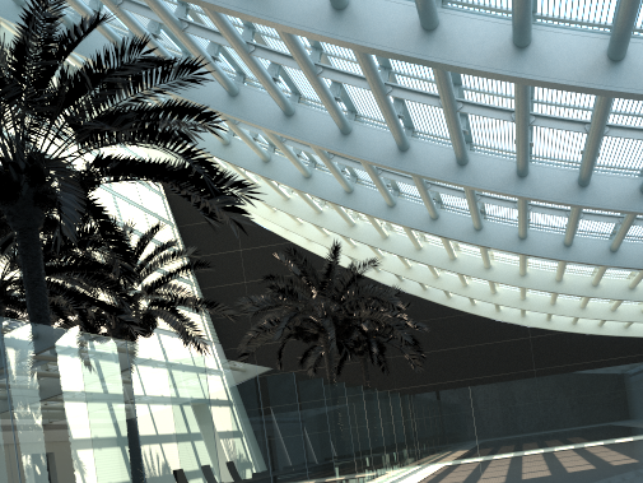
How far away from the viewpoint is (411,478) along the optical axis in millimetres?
30887

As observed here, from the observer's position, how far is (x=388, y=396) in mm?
33703

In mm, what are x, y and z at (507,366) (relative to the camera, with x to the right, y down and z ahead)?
(7001, 4658, 41405)

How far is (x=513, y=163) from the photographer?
1750 centimetres

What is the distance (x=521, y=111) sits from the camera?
1382 centimetres

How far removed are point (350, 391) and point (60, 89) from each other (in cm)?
1619

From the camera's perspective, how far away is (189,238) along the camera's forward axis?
44.4 m

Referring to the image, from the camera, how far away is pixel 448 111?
14.7 m

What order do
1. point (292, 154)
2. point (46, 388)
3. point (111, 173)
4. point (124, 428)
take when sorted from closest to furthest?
point (46, 388)
point (124, 428)
point (111, 173)
point (292, 154)

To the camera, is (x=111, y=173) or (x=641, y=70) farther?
(x=111, y=173)

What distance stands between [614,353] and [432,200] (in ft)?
69.7

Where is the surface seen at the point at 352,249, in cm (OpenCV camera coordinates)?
(100, 28, 3642)

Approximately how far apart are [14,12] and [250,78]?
404 centimetres

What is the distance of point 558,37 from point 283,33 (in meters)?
3.51

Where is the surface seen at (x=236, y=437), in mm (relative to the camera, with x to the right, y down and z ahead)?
(-1198, 2725, 15418)

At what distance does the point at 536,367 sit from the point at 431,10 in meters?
31.5

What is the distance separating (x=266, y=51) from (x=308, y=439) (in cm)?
791

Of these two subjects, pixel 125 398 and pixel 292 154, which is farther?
pixel 292 154

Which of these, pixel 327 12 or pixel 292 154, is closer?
pixel 327 12

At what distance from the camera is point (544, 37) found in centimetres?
1151

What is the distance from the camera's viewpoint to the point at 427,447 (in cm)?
4018

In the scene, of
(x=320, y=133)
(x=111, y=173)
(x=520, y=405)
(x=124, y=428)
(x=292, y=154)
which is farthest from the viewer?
(x=520, y=405)

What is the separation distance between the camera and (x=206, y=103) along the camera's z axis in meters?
18.5
